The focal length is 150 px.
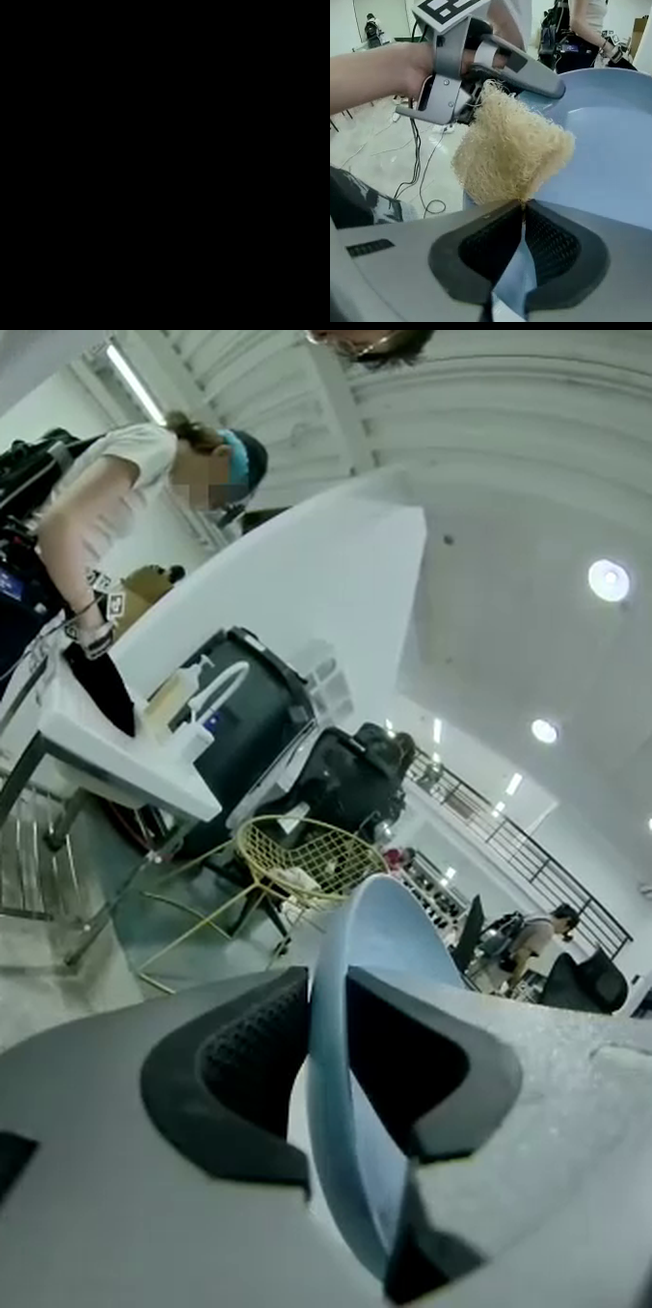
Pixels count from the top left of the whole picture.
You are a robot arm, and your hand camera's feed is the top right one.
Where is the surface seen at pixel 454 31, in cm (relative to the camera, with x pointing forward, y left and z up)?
(9.9, 3.9, 11.0)

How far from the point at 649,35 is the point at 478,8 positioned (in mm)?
1577

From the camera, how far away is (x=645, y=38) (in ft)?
1.648

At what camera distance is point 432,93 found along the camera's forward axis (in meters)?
0.130

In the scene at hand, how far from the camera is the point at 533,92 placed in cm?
14.0

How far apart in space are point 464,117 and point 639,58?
1574 millimetres

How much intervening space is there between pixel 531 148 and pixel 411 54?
0.505ft

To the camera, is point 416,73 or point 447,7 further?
point 416,73

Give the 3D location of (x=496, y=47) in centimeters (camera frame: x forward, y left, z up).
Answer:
(11.6, 0.0, 10.9)

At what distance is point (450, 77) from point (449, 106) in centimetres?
2.7

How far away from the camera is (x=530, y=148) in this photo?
97mm

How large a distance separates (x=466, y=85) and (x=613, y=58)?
1021 mm

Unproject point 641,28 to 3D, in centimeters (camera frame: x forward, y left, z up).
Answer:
(76.1, -196.2, 173.2)

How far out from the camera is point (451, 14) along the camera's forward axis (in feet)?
0.307

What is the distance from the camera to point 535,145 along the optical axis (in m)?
0.096

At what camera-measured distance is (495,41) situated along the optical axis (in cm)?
11.2

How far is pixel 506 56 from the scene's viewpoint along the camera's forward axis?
122 mm

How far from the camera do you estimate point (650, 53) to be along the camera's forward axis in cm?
53.1

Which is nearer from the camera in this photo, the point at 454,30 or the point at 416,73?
the point at 454,30

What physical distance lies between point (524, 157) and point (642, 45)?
5.262ft
